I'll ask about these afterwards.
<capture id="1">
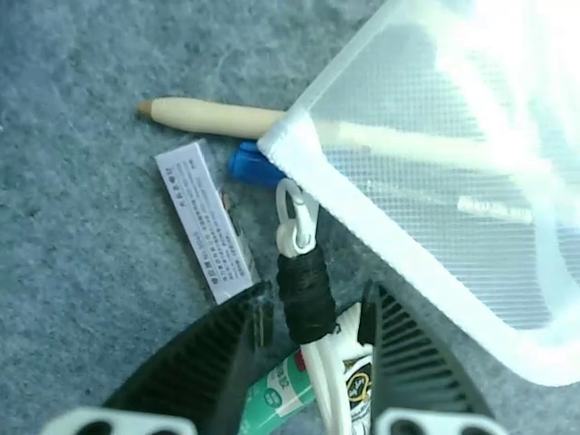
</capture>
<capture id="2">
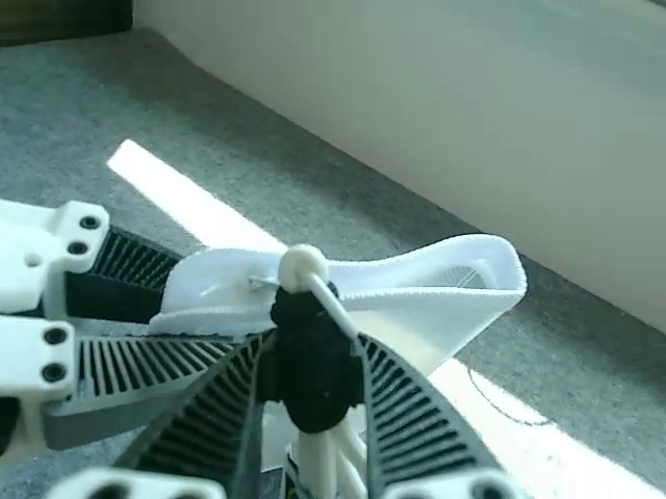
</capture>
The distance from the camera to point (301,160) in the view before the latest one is 12 centimeters.
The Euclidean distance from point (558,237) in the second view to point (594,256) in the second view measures 4 centimeters.
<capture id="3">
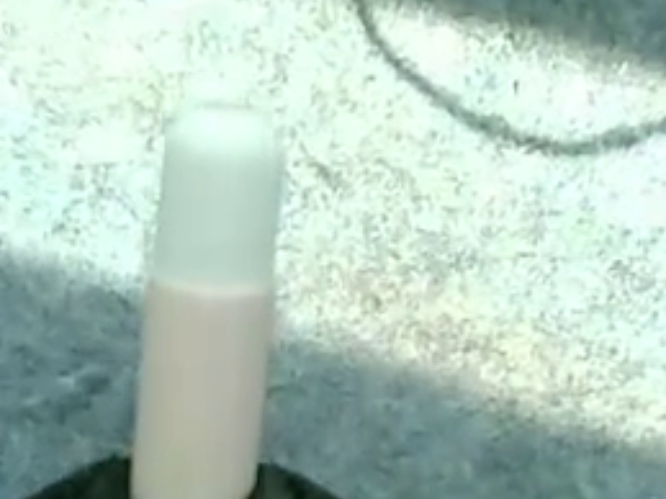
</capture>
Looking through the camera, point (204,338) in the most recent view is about 11 centimeters away.
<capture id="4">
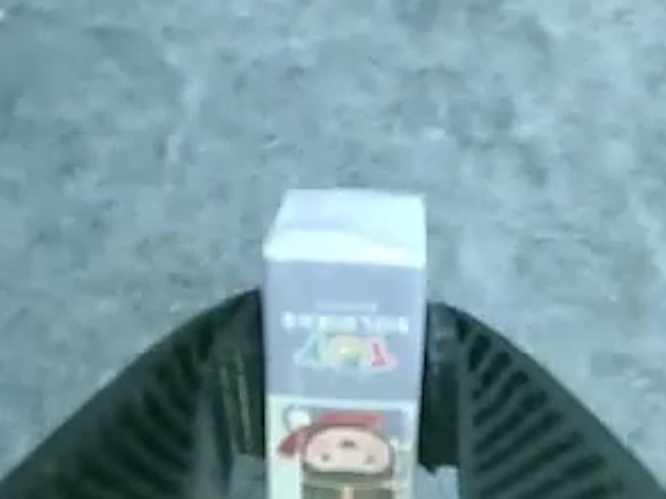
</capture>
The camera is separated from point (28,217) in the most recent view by 15 centimeters.
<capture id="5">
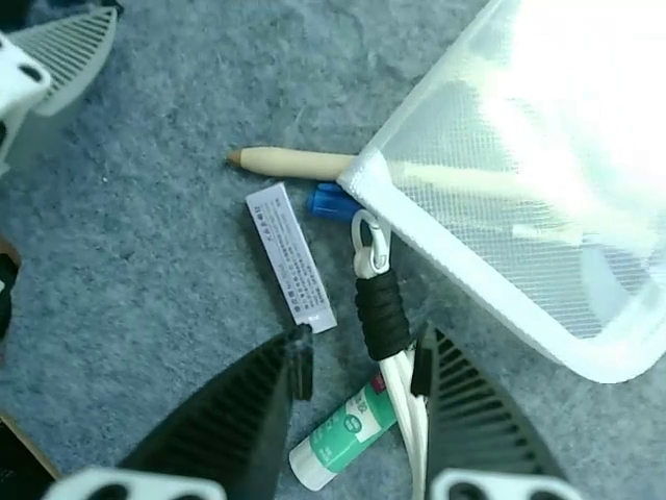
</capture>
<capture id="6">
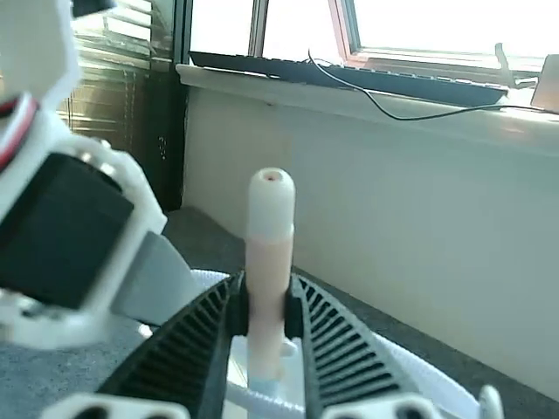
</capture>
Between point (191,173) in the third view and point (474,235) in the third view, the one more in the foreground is point (191,173) in the third view.
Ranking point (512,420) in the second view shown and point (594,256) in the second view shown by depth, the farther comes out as point (594,256) in the second view shown.
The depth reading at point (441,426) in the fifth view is 9 centimeters.
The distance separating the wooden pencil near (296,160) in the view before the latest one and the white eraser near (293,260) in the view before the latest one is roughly 4 centimeters.
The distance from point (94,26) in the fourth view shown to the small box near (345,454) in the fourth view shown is 7 centimeters.
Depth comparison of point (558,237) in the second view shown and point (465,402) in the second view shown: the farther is point (558,237) in the second view shown.
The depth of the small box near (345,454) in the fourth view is 12 centimeters.
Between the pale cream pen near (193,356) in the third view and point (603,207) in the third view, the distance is 14 centimeters.
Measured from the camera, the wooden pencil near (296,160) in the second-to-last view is 18 centimeters away.
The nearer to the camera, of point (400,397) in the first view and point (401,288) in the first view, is point (400,397) in the first view.
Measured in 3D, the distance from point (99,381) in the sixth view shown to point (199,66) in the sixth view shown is 46 centimeters.
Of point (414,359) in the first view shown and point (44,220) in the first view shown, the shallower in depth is point (414,359) in the first view shown.
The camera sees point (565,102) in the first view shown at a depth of 14 centimeters.
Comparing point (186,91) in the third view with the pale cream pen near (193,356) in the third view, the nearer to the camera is the pale cream pen near (193,356) in the third view.
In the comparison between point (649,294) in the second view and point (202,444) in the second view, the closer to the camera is point (202,444) in the second view.
